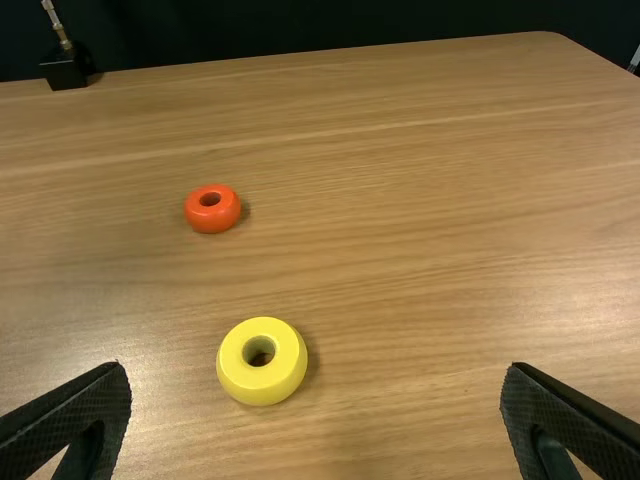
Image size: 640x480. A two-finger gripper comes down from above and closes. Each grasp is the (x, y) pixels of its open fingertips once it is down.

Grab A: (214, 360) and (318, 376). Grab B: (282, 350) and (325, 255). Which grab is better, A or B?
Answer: A

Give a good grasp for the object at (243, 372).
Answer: [[201, 389], [324, 349]]

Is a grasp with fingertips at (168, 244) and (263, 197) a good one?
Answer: Yes

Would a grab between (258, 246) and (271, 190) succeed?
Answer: No

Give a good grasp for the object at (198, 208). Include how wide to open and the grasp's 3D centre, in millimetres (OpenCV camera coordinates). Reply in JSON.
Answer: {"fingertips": [[173, 225], [254, 204]], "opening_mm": 65, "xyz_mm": [-79, -21, 310]}

